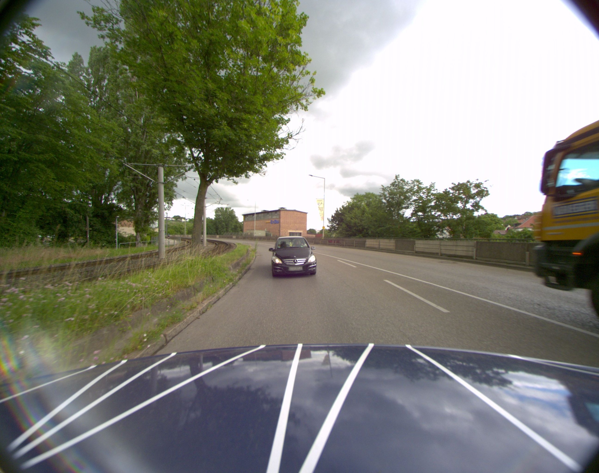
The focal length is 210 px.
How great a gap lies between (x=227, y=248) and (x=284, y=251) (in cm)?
2027

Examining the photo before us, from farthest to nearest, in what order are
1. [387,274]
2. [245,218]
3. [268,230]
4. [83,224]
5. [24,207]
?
1. [245,218]
2. [268,230]
3. [83,224]
4. [24,207]
5. [387,274]

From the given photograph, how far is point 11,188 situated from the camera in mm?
12793

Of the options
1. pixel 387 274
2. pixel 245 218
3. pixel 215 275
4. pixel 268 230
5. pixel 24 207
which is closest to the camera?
pixel 215 275

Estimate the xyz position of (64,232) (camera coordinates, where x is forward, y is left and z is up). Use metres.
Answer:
(23.41, 26.31, 0.67)

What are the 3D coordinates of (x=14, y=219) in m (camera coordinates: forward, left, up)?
(13.98, 19.05, 1.26)

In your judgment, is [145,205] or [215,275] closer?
[215,275]

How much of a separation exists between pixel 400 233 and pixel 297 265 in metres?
21.5

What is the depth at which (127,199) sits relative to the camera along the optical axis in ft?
83.8

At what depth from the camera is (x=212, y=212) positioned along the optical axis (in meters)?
43.1

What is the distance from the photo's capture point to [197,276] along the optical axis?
5.78m

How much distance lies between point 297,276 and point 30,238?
20262mm

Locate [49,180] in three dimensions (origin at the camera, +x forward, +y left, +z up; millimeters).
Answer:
(14376, 17199, 3982)

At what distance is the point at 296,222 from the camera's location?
6442 cm

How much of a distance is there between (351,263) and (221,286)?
7780 mm

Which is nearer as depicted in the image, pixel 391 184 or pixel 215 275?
pixel 215 275

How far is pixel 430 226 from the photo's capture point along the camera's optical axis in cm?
2087

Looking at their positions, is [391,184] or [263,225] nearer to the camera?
[391,184]

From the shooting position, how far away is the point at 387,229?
29772 mm

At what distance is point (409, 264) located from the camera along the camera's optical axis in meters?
11.0

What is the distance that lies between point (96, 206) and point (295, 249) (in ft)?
104

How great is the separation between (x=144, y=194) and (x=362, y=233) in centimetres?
3056

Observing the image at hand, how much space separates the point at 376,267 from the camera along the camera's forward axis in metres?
10.4
